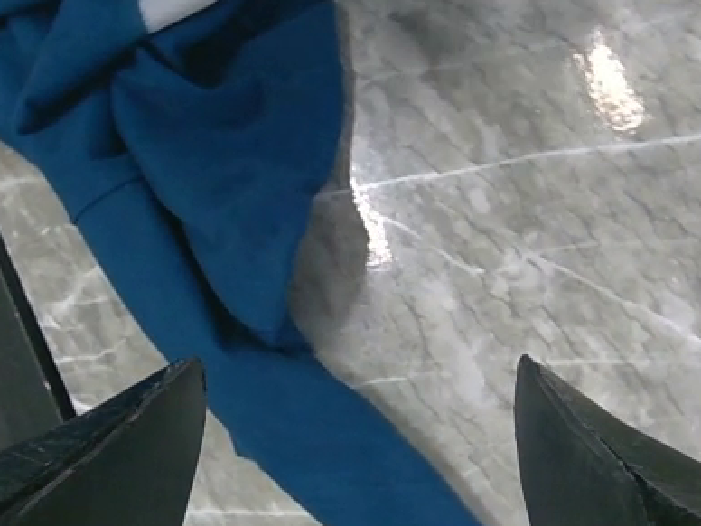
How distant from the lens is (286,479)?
0.266 m

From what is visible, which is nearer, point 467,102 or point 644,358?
point 644,358

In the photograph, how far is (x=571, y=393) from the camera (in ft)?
0.396

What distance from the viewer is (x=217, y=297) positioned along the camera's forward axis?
260mm

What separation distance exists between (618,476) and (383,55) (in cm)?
22.2

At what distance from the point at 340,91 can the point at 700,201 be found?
136mm

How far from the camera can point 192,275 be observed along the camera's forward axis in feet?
0.851

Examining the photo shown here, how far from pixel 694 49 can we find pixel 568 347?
111 millimetres

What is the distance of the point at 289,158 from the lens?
266mm

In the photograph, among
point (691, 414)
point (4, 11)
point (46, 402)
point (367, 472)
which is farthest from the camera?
point (46, 402)

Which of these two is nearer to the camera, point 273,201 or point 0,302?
point 273,201

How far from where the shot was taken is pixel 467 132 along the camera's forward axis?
26.5 cm

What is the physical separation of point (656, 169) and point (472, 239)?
0.224 ft

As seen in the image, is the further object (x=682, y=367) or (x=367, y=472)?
(x=367, y=472)

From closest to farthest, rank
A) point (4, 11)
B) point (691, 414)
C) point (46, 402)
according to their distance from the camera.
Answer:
1. point (691, 414)
2. point (4, 11)
3. point (46, 402)

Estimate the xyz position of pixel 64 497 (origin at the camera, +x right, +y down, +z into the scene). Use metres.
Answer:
(-0.034, 0.028, 0.085)

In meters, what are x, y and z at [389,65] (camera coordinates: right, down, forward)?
(0.015, -0.076, 0.277)

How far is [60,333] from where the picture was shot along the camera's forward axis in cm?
33.0

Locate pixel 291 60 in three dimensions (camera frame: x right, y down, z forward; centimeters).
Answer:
(-2.2, -7.7, 27.6)

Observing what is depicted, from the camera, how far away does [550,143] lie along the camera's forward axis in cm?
25.4

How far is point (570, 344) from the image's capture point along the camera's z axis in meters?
0.250

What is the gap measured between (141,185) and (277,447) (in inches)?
4.25

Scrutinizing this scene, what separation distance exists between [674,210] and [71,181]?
218mm
